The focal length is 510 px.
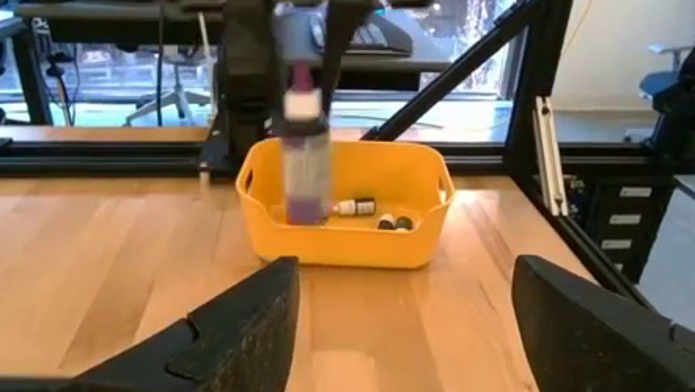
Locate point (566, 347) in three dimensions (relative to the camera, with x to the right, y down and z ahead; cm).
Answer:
(3.6, 2.4, 8.2)

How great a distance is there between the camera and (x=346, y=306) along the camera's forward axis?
448 mm

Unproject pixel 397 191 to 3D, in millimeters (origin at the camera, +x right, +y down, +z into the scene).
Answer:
(57, -5, 584)

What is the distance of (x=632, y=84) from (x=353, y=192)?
315.9 cm

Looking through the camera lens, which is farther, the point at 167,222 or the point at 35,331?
the point at 167,222

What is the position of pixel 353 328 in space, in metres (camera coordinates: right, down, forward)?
(0.005, 0.110, 0.425)

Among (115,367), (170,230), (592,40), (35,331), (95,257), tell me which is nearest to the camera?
(115,367)

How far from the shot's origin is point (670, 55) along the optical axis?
304.0cm

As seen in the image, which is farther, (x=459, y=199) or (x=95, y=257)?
(x=459, y=199)

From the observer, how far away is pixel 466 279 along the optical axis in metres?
0.49

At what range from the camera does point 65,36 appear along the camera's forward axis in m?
0.90

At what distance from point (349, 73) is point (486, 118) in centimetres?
207.9

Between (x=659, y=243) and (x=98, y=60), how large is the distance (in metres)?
3.05

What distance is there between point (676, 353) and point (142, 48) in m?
0.99

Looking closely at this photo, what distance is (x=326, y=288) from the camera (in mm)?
468

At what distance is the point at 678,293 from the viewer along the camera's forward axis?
1.78 meters

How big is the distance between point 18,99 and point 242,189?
2.59 m

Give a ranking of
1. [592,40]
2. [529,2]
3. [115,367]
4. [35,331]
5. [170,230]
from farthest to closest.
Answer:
[592,40]
[529,2]
[170,230]
[35,331]
[115,367]

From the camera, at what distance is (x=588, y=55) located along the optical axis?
9.925ft

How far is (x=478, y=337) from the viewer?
16.71 inches

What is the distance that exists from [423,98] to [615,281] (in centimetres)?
30.5

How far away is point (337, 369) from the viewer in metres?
0.39

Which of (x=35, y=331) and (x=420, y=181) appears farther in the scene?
(x=420, y=181)
